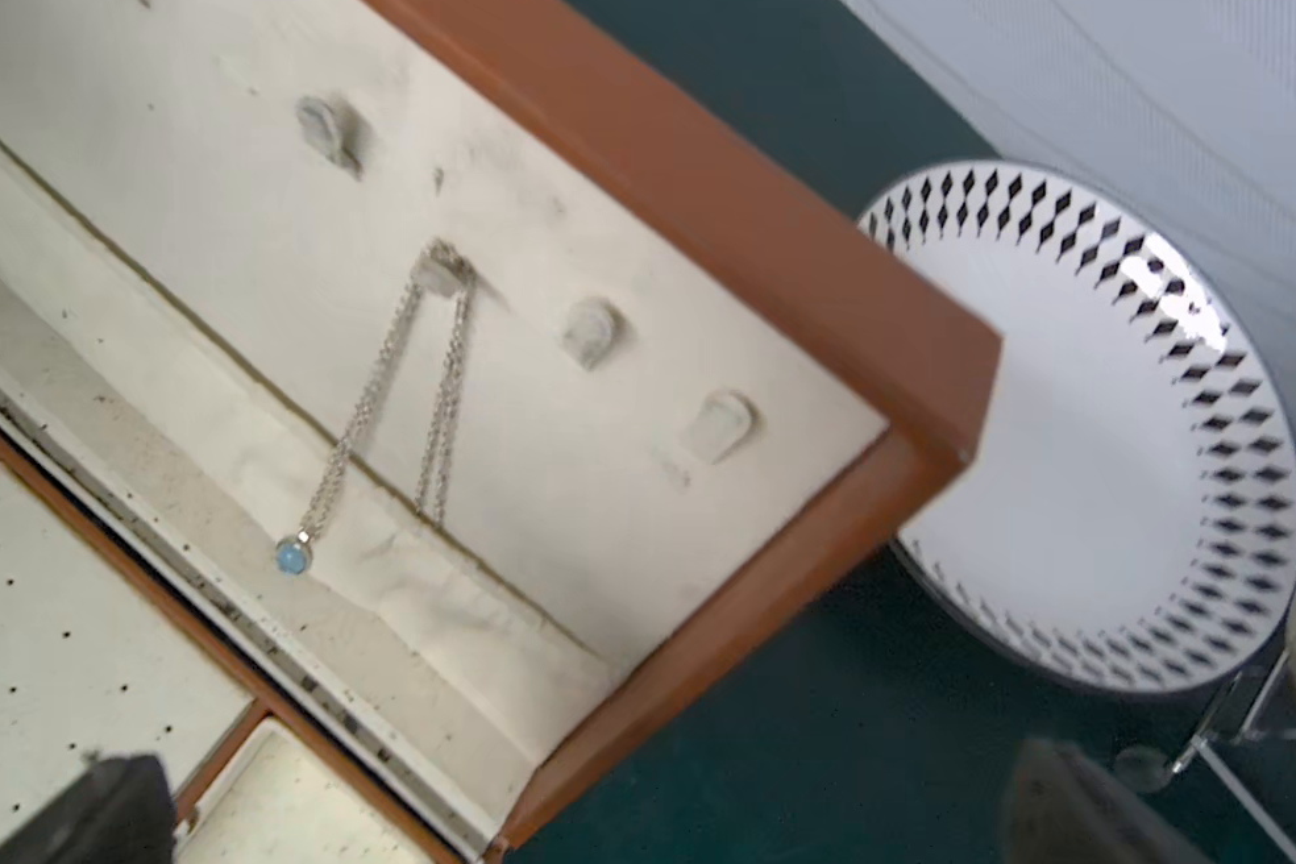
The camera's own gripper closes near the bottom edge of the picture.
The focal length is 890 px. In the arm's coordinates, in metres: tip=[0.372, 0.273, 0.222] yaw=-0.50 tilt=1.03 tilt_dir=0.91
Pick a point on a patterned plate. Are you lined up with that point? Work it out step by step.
Patterned plate: pixel (1113, 539)
Where the gripper would land if lowered straight down: (429, 853)
Offset right in the image ≈ 0.283 m
Offset up in the image ≈ 0.112 m
Image right, in the arm's axes = (cos(yaw), sin(yaw)) = (cos(-0.50), sin(-0.50)) = (0.878, -0.479)
Image up, in the arm's axes = (-sin(yaw), cos(yaw)) = (0.479, 0.878)
Move = offset right · image right + offset up · image up = 0.283 · (0.878, -0.479) + 0.112 · (0.479, 0.878) = (0.302, -0.037) m
Goal = tip + move = (0.372, 0.273) + (0.302, -0.037) = (0.674, 0.236) m
Distance to move = √(0.302² + (-0.037)²) = 0.304 m
Lined up (within 0.02 m)? 0.304 ≥ 0.02, so no
